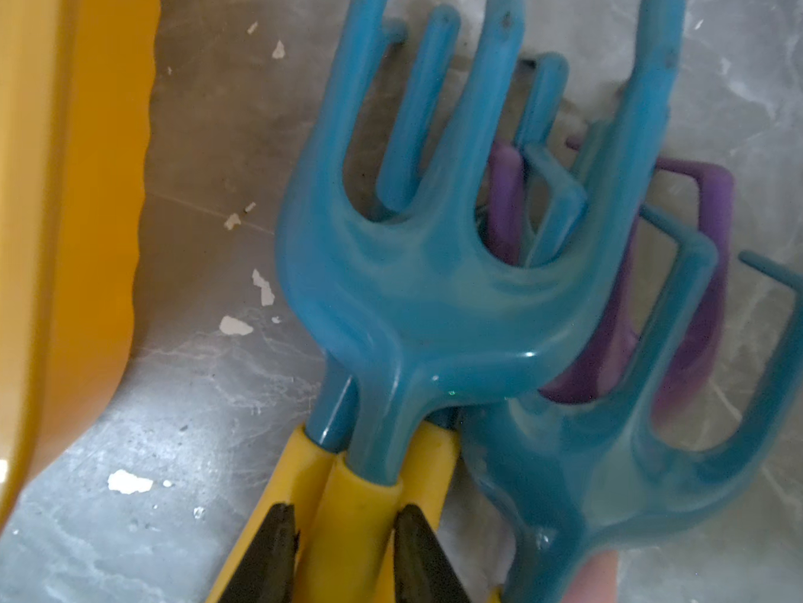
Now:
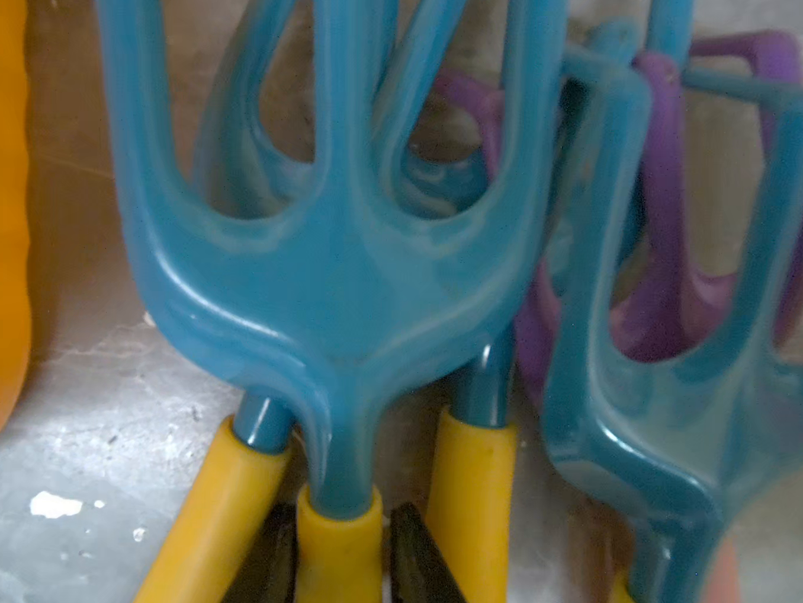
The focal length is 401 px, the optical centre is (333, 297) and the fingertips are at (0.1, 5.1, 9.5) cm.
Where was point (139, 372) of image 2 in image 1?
[211, 371]
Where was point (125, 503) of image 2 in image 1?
[189, 484]
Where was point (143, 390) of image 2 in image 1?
[213, 387]
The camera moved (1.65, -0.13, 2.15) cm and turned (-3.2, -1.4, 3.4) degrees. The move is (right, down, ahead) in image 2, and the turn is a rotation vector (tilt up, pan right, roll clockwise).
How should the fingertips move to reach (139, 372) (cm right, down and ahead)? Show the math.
Match in image 1: (211, 371)
Lens distortion: small
Without the rotation = (211, 371) rotated by (3.2, 1.4, -3.4) degrees = (227, 354)
Shift in x = 227 - 139 = 88 px
Pixels from centre = 227 - 333 = -106 px
Depth = (focal length * move right - pixels from centre * move ahead) / shift = (401 * 1.65 - (-106) * 2.15) / 88 = (661.65 - (-227.9)) / 88 = 889.55 / 88 = 10.1 cm
Right of the camera = (x - centre x) * depth / focal length = (139 - 333) * 10.1 / 401 = -4.9 cm
Down from the camera = (y - centre y) * depth / focal length = (372 - 297) * 10.1 / 401 = 1.9 cm
Offset = (right, down, depth) - fingertips = (-4.9, 1.9, 10.1) - (0.1, 5.1, 9.5) = (-5.0, -3.2, 0.6) cm
Between the fingers? no
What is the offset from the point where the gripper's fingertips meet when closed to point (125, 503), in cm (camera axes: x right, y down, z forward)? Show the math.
Match in image 1: (189, 484)
Lens distortion: small
Without the rotation = (189, 484) rotated by (3.2, 1.4, -3.4) degrees = (214, 464)
Shift in x = 214 - 125 = 89 px
Pixels from centre = 214 - 333 = -119 px
Depth = (focal length * move right - pixels from centre * move ahead) / shift = (401 * 1.65 - (-119) * 2.15) / 89 = (661.65 - (-255.85)) / 89 = 917.5 / 89 = 10.3 cm
Right of the camera: about -5.4 cm
Down from the camera: about 4.9 cm
Offset = (right, down, depth) - fingertips = (-5.4, 4.9, 10.3) - (0.1, 5.1, 9.5) = (-5.5, -0.2, 0.8) cm
Between the fingers? no
